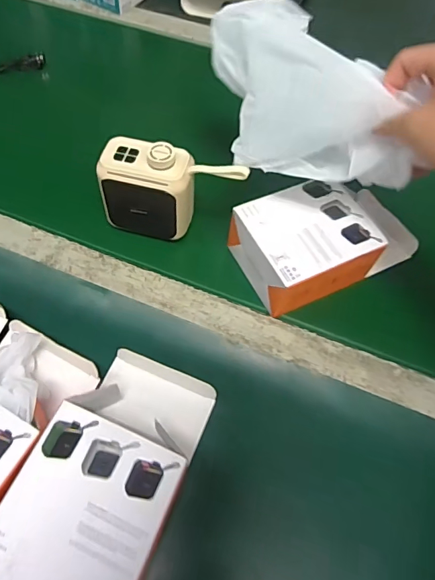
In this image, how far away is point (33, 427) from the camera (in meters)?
0.290

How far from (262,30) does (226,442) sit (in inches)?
13.22

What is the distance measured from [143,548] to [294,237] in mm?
267

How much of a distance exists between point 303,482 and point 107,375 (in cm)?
18.8

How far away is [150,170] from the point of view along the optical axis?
391 mm

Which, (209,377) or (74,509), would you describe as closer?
(74,509)

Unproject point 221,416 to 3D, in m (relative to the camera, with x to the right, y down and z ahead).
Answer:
(0.003, 0.106, 0.363)

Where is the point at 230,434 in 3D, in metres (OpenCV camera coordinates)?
(0.010, 0.120, 0.361)

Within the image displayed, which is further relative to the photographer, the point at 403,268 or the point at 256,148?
the point at 403,268

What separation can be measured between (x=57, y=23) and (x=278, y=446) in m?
0.784

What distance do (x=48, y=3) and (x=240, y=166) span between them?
563 millimetres

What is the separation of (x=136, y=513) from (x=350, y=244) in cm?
27.8

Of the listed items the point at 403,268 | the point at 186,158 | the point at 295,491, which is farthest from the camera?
the point at 403,268

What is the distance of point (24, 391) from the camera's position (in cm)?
29.4

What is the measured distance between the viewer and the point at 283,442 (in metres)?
0.368

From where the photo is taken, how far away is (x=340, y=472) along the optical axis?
366 millimetres

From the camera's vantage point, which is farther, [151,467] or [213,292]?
[213,292]

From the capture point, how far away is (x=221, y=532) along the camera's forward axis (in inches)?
13.40

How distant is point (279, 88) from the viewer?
1.137 feet

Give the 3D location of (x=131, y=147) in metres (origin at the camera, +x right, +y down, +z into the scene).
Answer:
(-0.082, -0.136, 0.403)

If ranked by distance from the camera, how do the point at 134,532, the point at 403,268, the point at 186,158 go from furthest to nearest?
the point at 403,268 > the point at 186,158 > the point at 134,532

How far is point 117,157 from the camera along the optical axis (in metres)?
0.398

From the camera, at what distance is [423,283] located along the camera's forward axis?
18.43 inches
